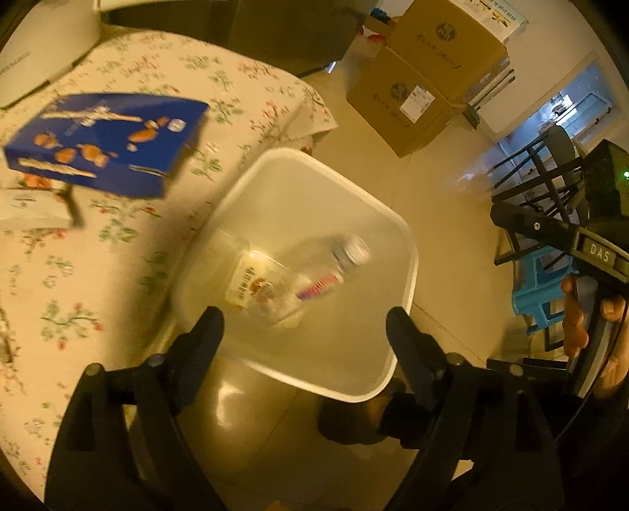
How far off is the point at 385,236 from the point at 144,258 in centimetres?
28.2

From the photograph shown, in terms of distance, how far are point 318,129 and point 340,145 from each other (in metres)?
0.446

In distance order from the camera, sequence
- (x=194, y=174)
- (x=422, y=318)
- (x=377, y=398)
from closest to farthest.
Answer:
(x=194, y=174) < (x=377, y=398) < (x=422, y=318)

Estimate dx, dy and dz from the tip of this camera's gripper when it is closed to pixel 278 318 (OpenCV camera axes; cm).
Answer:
(-4.7, 9.9, 30.6)

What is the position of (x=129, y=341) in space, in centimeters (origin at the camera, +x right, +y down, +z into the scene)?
(-10.7, 5.8, 11.1)

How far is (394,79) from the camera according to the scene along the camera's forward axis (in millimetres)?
645

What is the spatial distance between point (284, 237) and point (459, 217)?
0.824 m

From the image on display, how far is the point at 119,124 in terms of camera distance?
0.368ft

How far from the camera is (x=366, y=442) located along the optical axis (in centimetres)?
31.7

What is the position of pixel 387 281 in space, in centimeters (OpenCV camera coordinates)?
(10.9, 4.5, 30.2)

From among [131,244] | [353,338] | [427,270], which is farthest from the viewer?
[427,270]

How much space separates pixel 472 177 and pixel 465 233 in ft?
1.714

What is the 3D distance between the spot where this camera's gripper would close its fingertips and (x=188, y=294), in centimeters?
11.0

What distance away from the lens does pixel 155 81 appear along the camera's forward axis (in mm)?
174

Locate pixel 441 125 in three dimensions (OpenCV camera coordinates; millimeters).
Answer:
(547, -483, 758)

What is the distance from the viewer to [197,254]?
0.182 meters

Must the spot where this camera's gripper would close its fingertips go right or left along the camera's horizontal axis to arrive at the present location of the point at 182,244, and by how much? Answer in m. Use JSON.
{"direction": "left", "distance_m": 0.080}

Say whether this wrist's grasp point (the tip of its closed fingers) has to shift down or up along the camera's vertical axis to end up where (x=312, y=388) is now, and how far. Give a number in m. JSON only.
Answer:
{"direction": "down", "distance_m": 0.084}

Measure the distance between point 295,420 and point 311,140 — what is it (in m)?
0.501

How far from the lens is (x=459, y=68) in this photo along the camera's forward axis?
0.463m

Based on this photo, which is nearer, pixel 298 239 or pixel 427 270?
pixel 298 239

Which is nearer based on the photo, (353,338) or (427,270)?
(353,338)

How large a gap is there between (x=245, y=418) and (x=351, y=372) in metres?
0.270

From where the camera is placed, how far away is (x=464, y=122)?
1.521 m

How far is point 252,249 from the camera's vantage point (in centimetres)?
46.4

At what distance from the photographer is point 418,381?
0.214ft

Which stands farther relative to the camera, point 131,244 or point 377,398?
point 377,398
